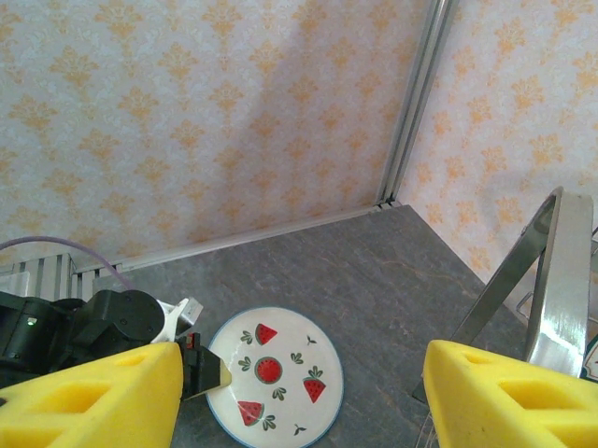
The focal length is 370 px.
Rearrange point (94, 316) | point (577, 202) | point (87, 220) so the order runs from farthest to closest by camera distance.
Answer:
point (87, 220) > point (94, 316) > point (577, 202)

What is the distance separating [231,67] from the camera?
0.593 m

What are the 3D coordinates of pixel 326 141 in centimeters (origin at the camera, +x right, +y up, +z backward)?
(5.0, 16.8, -77.0)

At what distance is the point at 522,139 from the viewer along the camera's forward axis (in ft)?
1.936

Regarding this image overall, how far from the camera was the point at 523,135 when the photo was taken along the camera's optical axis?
1.926 feet

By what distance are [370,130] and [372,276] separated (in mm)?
320

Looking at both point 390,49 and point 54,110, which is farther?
point 390,49

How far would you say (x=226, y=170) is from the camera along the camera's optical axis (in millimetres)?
718

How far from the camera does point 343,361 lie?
0.576 metres

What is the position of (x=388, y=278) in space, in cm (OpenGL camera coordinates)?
(16.6, -11.3, -71.2)

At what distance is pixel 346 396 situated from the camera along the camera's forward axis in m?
0.536

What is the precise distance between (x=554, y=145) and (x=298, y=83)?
16.75 inches

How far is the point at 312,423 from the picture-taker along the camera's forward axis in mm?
488

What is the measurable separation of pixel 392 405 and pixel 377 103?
22.21 inches

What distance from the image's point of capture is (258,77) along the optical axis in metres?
0.621

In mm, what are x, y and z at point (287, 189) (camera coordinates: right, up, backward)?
(-34, 69, -813)

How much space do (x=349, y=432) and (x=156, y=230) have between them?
0.516 metres

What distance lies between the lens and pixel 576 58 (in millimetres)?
495

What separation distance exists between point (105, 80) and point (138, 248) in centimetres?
34.8

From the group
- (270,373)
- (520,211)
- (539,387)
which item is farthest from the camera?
(520,211)

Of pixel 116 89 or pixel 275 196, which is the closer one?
pixel 116 89

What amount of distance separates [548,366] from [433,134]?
686 millimetres
